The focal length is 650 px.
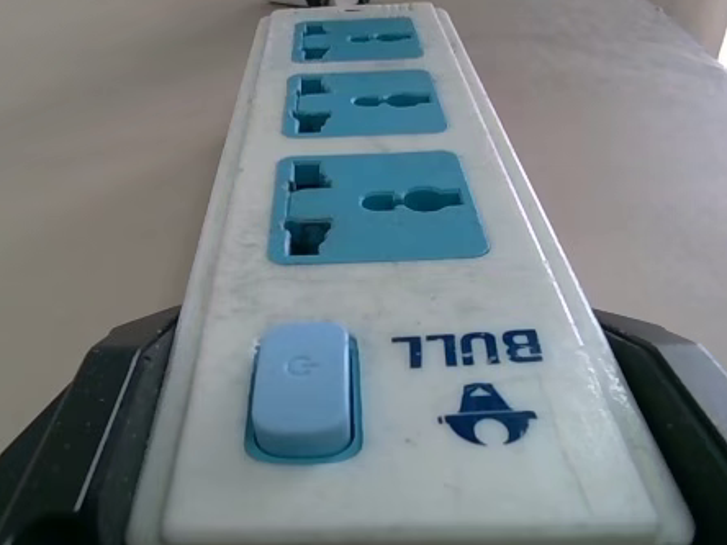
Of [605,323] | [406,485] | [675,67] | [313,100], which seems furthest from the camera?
[675,67]

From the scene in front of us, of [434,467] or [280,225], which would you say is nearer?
[434,467]

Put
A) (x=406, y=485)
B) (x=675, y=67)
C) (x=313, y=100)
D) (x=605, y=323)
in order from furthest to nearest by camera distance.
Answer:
(x=675, y=67) > (x=313, y=100) > (x=605, y=323) > (x=406, y=485)

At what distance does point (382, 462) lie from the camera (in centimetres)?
6.6

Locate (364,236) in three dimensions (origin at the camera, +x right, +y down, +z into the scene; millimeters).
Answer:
(0, -5, 99)

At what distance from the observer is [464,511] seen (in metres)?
0.062

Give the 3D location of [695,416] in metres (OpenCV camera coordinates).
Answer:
(0.034, 0.015, 0.068)

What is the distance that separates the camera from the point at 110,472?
0.061 metres

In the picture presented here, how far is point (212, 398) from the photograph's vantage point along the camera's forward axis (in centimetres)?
7.1

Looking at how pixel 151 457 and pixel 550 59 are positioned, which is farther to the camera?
pixel 550 59

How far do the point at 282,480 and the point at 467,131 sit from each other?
0.085m

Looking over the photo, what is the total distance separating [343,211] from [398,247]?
13 millimetres

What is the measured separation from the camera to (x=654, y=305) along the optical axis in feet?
0.463

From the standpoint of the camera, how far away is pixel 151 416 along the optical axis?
2.81 inches

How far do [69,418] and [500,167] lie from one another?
3.25 inches

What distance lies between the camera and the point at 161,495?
6.3 centimetres

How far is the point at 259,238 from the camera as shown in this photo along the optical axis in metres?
0.098

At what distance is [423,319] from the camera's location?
82 millimetres

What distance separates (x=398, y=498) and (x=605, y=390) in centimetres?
2.6

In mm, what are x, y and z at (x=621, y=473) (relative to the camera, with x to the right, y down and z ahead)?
(25, 20, 65)

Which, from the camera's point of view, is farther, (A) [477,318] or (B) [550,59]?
(B) [550,59]

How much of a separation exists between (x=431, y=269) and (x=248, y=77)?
9.2 centimetres
